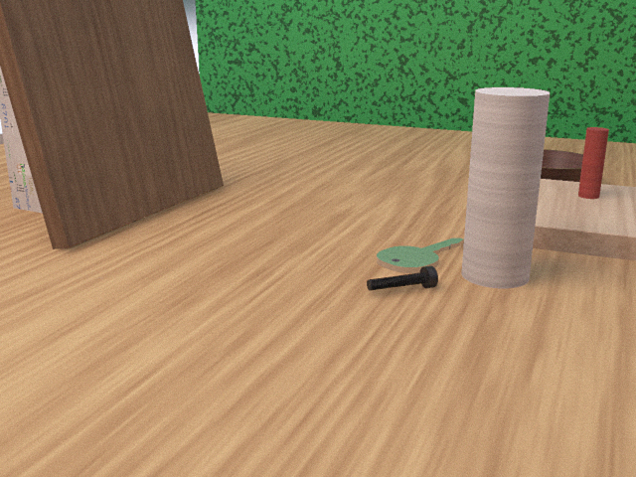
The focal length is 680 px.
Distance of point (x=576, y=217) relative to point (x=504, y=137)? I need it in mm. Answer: 104
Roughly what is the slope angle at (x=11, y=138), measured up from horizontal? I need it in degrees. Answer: 90
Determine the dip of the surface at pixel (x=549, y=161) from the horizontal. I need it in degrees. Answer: 67
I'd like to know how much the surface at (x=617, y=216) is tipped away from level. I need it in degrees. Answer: 0
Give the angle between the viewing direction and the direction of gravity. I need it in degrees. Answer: 71
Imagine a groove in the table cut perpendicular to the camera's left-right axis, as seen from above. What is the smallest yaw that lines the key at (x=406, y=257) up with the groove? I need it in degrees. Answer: 49
